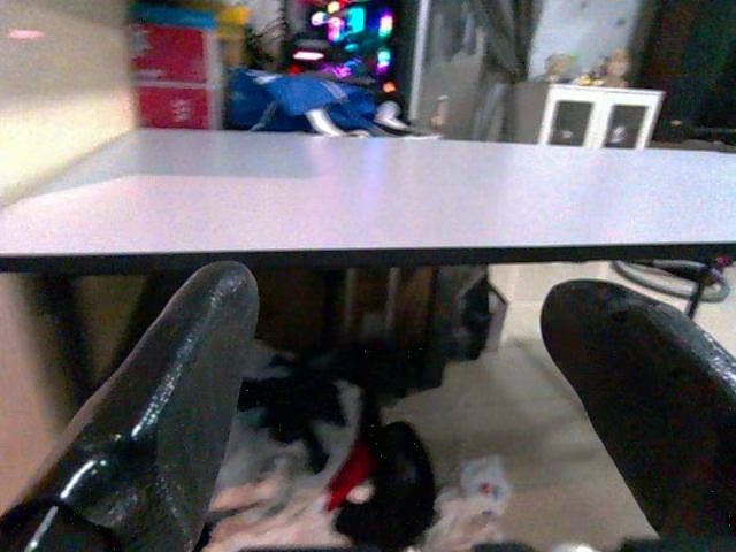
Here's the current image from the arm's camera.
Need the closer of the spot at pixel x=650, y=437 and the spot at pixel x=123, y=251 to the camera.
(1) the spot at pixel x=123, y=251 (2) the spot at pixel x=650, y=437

(2) the spot at pixel x=650, y=437

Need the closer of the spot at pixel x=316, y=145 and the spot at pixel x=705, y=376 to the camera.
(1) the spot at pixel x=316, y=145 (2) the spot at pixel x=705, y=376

(2) the spot at pixel x=705, y=376

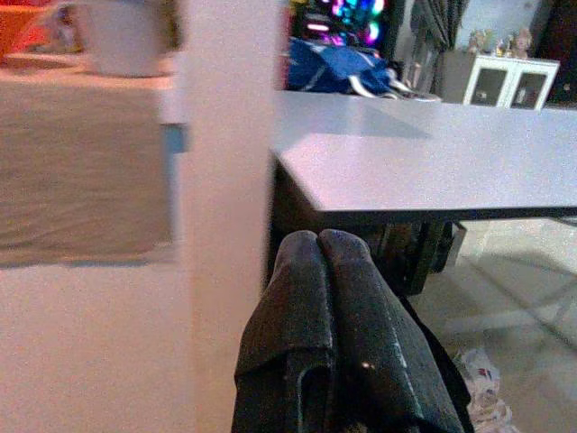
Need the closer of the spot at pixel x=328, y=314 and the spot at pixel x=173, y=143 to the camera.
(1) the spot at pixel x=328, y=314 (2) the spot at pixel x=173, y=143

(1) the spot at pixel x=328, y=314

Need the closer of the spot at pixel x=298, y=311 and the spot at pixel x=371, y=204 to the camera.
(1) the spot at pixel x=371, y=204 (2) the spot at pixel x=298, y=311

(2) the spot at pixel x=298, y=311

